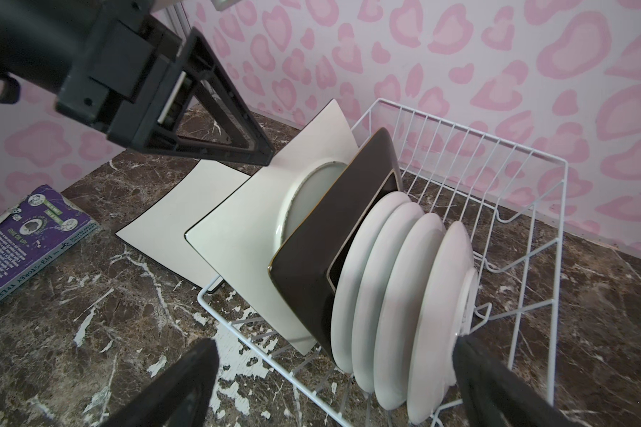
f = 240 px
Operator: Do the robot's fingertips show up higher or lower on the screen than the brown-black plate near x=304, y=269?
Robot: lower
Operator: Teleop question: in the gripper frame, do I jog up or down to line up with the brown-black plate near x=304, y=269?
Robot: down
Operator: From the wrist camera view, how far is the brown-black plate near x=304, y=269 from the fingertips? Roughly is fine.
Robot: 9 cm
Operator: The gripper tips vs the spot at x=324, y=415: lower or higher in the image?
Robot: higher
